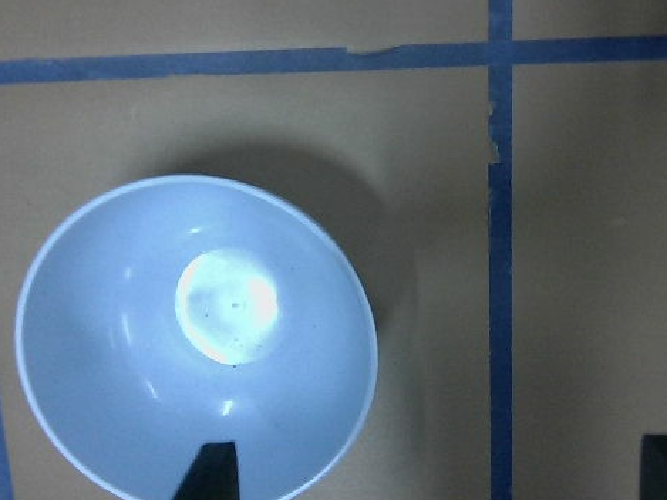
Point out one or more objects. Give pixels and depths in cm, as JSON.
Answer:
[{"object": "blue bowl", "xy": [195, 344], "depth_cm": 29.9}]

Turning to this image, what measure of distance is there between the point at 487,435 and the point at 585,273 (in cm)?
8.6

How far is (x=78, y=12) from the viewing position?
0.909ft

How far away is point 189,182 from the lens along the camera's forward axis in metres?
0.24

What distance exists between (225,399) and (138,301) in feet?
0.18

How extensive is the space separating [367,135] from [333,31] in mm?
44

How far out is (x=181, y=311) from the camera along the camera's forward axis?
0.29m

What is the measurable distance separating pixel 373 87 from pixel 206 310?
0.12 meters

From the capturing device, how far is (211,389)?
0.969 ft

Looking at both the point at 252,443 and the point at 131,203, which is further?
the point at 252,443

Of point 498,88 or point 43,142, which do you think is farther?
point 43,142

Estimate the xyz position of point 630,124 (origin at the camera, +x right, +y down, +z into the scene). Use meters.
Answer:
(0.121, -0.051, 0.258)

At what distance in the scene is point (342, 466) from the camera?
31.3 centimetres

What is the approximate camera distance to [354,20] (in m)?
0.26

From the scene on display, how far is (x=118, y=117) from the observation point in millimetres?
286

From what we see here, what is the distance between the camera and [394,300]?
28.9 cm

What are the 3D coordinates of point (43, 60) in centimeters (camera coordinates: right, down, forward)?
(-12.2, -8.0, 28.4)

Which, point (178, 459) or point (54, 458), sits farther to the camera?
point (54, 458)
